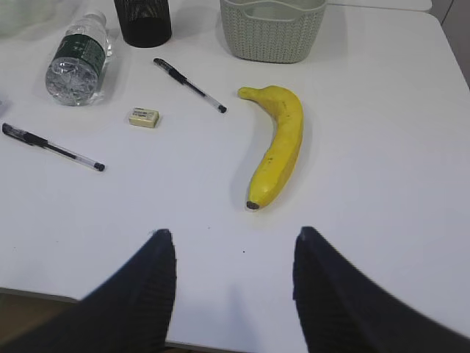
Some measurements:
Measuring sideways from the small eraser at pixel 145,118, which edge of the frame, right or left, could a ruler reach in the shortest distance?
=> left
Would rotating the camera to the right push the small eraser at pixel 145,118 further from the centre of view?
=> yes
